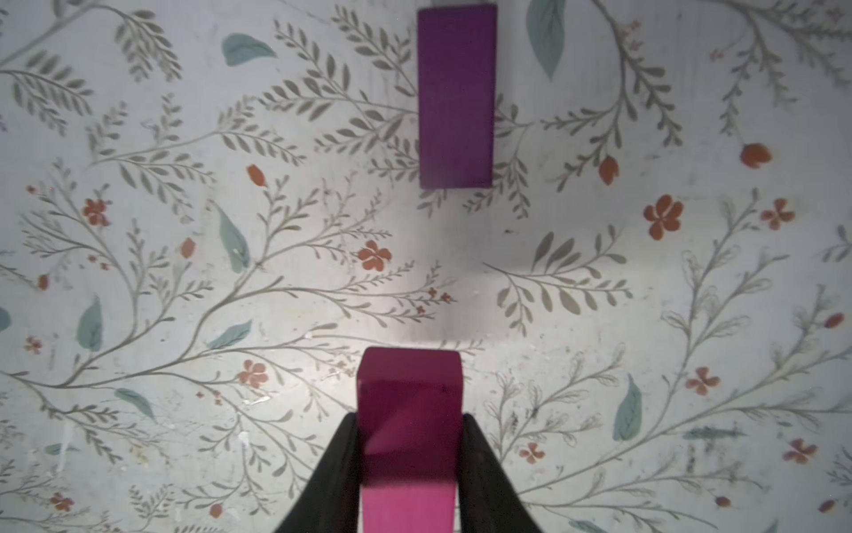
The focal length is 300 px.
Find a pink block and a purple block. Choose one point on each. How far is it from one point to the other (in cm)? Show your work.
Pink block: pixel (409, 383), depth ≈ 8.1 cm
Purple block: pixel (455, 96), depth ≈ 11.2 cm
Gap in the image plane ≈ 9.0 cm
Depth gap = 11.2 − 8.1 = 3.1 cm
Total distance = √(gap in the image plane² + depth gap²) = √(9.0² + 3.1²) = 9.5 cm
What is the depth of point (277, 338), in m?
0.15
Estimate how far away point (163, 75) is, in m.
0.13
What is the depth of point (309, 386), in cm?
16.0
